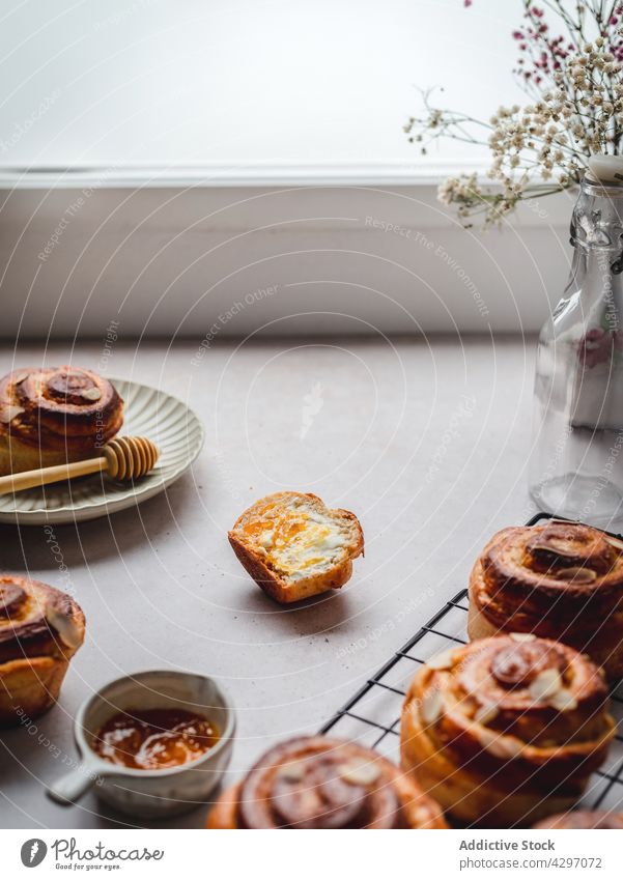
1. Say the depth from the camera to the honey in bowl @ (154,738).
60.9 centimetres
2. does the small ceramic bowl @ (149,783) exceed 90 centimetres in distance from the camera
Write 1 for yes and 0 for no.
0
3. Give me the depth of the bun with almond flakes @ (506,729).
57.4 centimetres
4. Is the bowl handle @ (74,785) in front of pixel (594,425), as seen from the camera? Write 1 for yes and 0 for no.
1
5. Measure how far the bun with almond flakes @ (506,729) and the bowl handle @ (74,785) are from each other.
17.3 centimetres
